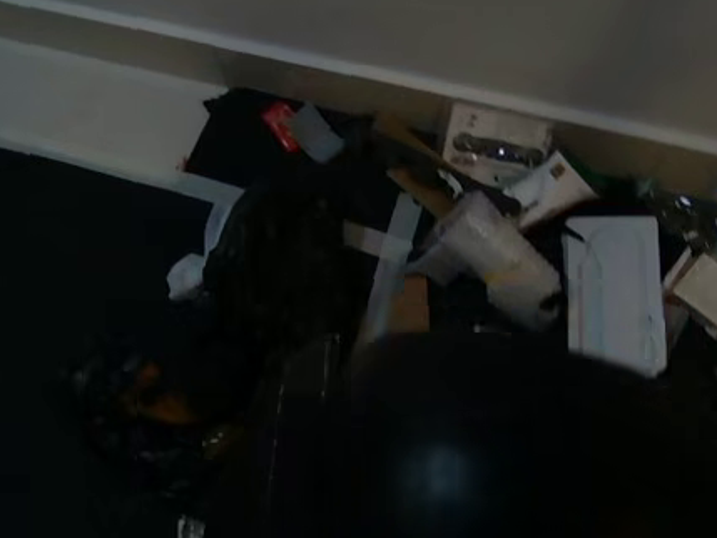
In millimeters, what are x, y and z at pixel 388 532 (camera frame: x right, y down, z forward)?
(3, 30, 77)

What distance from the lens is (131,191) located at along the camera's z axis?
2.654 ft

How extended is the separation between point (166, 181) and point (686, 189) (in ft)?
1.944

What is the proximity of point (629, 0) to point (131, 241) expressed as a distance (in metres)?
0.574

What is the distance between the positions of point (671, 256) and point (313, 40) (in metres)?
0.445

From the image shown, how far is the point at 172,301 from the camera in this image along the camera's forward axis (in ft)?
2.478

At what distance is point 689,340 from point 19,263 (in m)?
0.741

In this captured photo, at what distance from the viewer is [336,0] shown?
25.89 inches

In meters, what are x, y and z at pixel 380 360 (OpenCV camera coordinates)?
(0.003, 0.013, 0.099)

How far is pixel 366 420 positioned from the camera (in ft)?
0.289

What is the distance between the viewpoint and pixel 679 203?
0.726 metres

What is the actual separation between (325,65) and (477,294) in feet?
0.996

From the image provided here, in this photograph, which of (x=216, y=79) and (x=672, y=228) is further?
(x=216, y=79)

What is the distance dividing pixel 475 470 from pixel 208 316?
26.30 inches

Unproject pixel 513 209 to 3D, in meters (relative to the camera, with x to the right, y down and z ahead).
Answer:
(0.166, -0.063, 0.725)

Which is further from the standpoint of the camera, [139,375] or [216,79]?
[216,79]

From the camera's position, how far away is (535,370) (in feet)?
0.296

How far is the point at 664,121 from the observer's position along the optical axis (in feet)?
2.223

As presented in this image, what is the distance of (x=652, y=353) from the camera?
0.675 metres

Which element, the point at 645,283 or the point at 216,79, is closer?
the point at 645,283

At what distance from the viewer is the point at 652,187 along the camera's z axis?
73.7 centimetres
